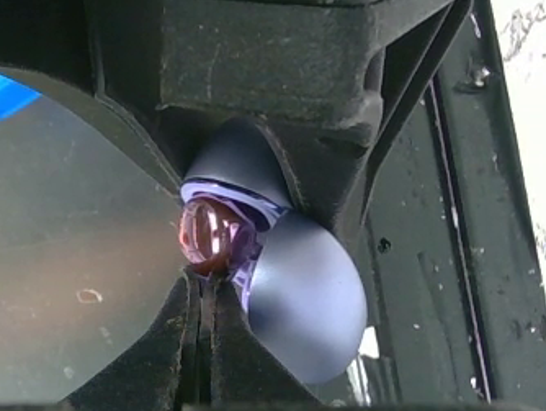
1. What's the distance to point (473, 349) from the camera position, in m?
0.315 m
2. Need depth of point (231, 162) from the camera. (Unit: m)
0.139 m
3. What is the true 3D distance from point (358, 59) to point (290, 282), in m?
0.072 m
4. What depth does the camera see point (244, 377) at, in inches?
3.4 in
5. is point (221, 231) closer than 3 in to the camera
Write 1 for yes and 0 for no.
0
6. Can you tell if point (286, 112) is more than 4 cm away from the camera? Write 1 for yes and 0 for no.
1
